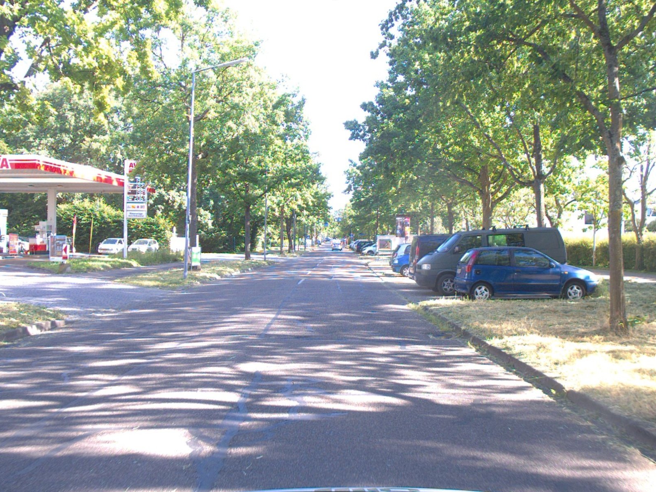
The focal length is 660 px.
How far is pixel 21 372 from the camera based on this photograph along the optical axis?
878cm

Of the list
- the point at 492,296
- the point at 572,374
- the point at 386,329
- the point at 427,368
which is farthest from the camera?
the point at 492,296

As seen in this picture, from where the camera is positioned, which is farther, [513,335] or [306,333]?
[306,333]

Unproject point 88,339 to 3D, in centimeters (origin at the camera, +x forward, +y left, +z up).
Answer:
(1195, 431, -160)

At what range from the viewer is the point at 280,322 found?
43.7 feet

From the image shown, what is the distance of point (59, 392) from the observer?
7.20m

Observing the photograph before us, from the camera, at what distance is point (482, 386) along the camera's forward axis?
7.42m

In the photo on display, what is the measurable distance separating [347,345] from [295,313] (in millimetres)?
4765

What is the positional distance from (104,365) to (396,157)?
122ft

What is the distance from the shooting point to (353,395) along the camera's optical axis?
6.97m

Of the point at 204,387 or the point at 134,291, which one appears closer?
the point at 204,387

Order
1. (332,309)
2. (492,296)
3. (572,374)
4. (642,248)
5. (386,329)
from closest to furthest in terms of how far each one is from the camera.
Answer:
(572,374), (386,329), (332,309), (492,296), (642,248)

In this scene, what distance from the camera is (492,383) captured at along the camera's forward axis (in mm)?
7635

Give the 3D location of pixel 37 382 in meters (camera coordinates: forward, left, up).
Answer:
(7.92, 3.46, -1.55)

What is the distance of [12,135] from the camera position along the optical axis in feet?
46.0

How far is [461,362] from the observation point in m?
9.10

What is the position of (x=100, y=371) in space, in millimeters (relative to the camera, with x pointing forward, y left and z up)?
(8480, 2903, -1529)

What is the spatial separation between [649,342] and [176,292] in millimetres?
17254

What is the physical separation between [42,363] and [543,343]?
7.27 meters

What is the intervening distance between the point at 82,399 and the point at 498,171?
3792cm

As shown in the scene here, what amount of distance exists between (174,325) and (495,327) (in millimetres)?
6295

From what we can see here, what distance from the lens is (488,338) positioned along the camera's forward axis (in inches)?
420

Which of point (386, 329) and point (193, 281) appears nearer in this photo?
point (386, 329)
